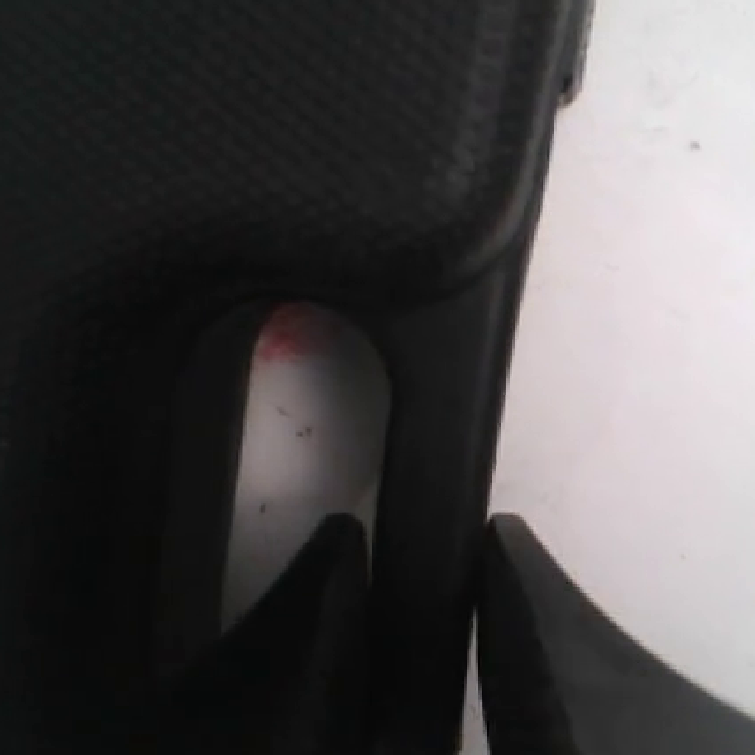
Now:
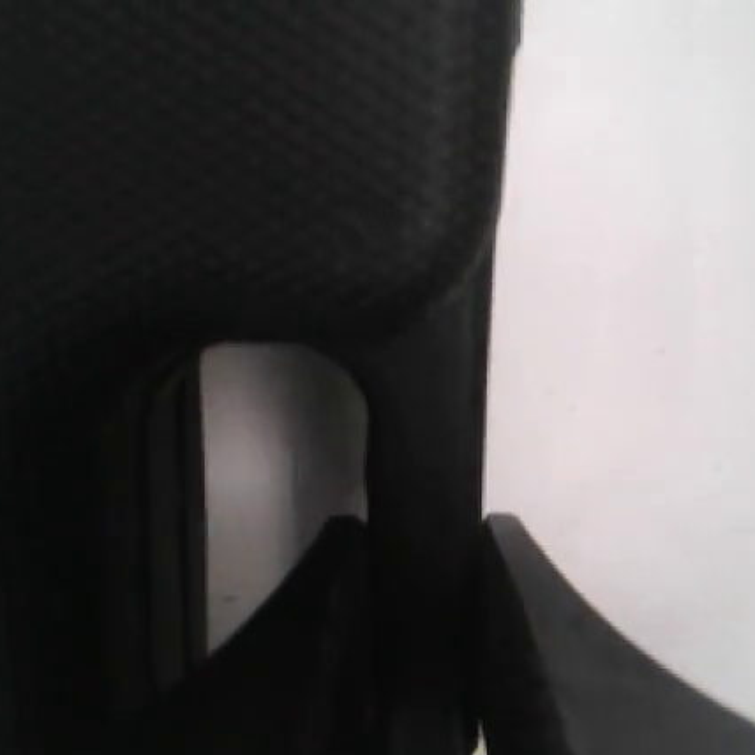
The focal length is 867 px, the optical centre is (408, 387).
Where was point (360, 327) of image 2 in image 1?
moved
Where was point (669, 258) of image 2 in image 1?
out of view
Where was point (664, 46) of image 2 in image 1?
out of view
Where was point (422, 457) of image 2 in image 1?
moved
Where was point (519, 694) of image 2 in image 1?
on the gripper
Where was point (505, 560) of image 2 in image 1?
on the gripper
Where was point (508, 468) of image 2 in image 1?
out of view
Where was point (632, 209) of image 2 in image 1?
out of view
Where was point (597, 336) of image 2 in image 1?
out of view
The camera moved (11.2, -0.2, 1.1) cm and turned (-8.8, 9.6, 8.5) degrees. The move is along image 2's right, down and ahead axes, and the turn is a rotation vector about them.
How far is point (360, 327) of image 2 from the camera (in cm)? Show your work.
Same point in image 1: it moved, so can't triangulate
Depth by eye: about 8.9 cm
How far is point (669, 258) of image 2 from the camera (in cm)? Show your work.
Same point in image 1: out of view, so can't triangulate
Depth by eye: about 14.4 cm
